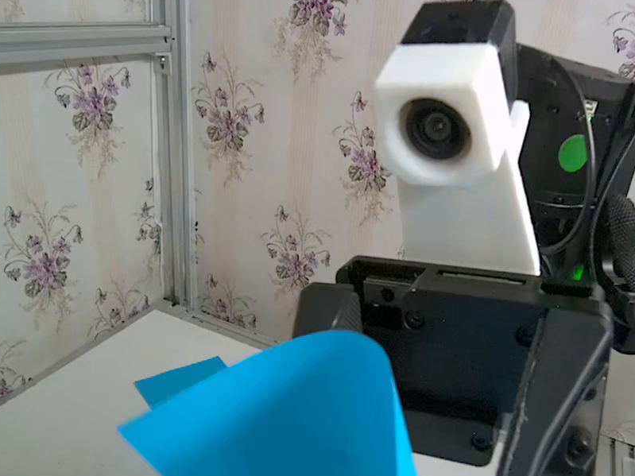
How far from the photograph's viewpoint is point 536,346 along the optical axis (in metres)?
0.163

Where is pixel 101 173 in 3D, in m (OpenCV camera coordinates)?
(-0.288, -0.077, 0.854)

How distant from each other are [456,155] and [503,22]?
44 mm

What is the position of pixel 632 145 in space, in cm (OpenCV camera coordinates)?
(13.9, -4.0, 22.0)

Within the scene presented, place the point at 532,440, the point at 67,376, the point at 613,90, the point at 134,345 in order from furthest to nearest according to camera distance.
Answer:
the point at 134,345 → the point at 67,376 → the point at 613,90 → the point at 532,440

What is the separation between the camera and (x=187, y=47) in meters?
0.892

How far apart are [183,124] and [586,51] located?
604 mm

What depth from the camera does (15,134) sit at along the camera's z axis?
736 mm

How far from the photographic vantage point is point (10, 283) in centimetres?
77.0

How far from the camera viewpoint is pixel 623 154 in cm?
22.0

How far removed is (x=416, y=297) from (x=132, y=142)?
0.772m

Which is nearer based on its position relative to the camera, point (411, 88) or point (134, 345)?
point (411, 88)

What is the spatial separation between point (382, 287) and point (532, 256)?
0.056 metres

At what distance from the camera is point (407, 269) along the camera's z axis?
201 millimetres

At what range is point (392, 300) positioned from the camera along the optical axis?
0.640ft

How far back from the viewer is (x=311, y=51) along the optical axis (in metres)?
0.806

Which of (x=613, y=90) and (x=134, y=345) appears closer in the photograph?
(x=613, y=90)

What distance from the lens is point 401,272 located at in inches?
7.89

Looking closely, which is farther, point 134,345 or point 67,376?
point 134,345

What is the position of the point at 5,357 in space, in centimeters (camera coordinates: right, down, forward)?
(-38.7, 15.1, 78.2)

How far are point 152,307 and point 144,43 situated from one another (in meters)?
0.394

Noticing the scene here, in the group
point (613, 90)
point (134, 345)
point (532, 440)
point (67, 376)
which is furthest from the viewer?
point (134, 345)

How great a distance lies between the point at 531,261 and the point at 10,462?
2.188ft
